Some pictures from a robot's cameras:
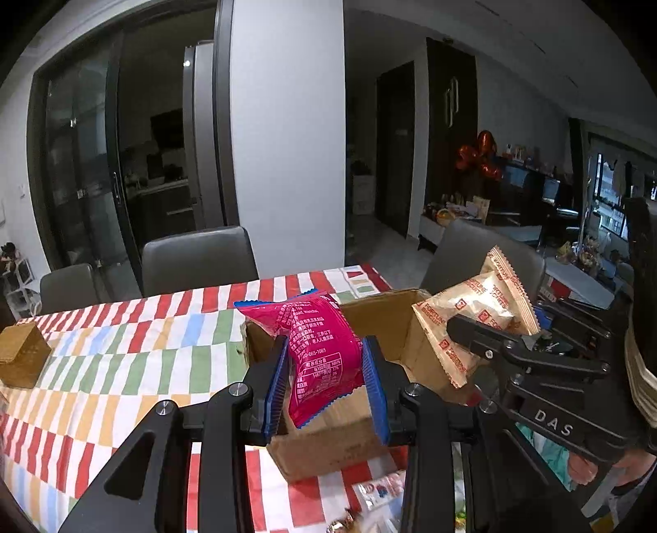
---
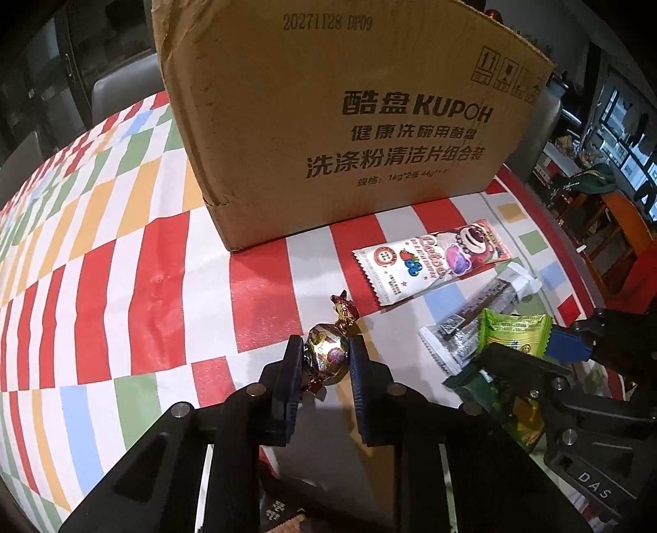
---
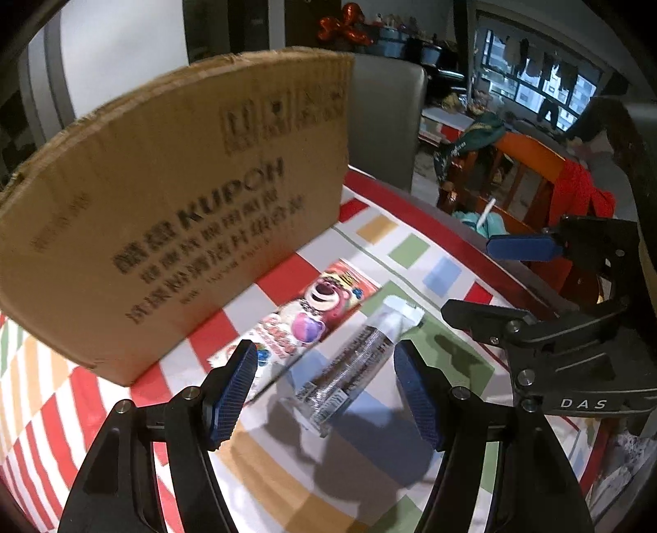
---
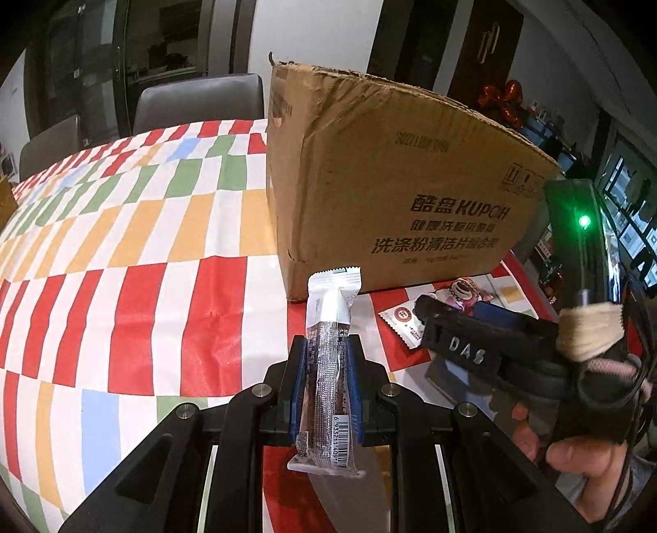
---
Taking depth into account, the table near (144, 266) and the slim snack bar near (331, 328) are 18 centimetres apart.
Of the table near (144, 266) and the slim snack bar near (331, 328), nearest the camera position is the slim snack bar.
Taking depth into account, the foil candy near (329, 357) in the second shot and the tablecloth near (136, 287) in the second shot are 14 centimetres apart.
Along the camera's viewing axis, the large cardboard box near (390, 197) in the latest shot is 12 centimetres out.
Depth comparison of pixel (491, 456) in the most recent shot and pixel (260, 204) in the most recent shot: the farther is pixel (260, 204) in the most recent shot.
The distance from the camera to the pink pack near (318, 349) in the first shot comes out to 11 centimetres.
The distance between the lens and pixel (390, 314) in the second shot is 14 centimetres.
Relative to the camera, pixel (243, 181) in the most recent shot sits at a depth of 29 centimetres.
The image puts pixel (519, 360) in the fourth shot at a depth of 8 centimetres.
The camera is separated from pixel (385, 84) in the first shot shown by 250 centimetres.
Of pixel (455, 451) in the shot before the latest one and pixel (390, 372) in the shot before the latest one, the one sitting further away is pixel (390, 372) in the shot before the latest one.
